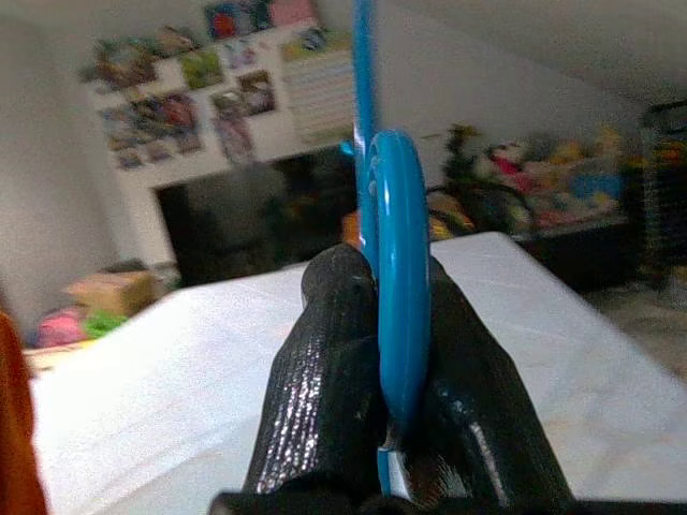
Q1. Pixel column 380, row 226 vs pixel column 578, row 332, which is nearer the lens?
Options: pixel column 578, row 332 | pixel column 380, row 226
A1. pixel column 380, row 226

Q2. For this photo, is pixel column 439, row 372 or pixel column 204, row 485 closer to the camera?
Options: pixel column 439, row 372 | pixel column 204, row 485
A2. pixel column 439, row 372

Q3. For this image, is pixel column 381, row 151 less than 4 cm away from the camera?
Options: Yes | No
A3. No

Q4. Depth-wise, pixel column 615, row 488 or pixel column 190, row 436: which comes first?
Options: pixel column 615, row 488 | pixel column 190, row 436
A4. pixel column 615, row 488

